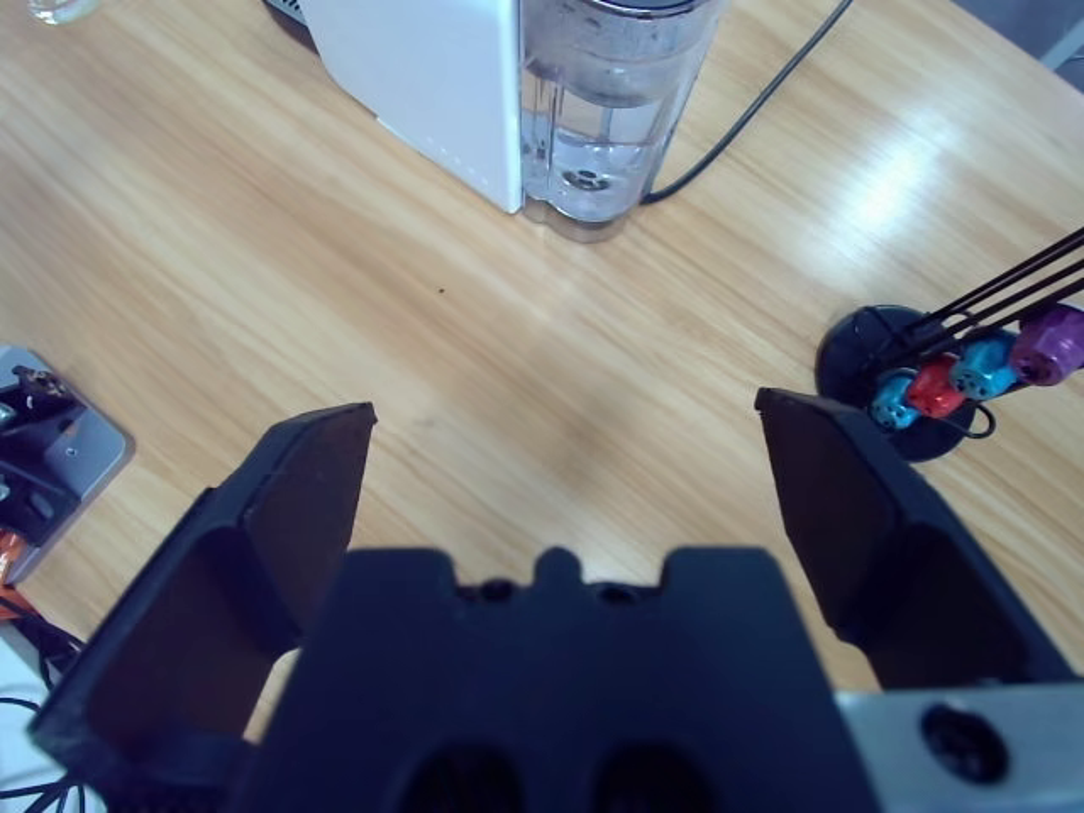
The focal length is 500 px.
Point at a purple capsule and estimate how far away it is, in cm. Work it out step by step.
Position in the image: (1047, 351)
Endpoints: (1046, 310), (1046, 385)
Size in pixels = 385 - 310 = 75 px
Real size ≈ 3.3 cm
Distance = focal length × real size / size in pixels = 500 × 3.3 / 75 = 22.0 cm
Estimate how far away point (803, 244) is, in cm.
36.5
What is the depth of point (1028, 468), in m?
0.340
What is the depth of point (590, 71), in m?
0.222
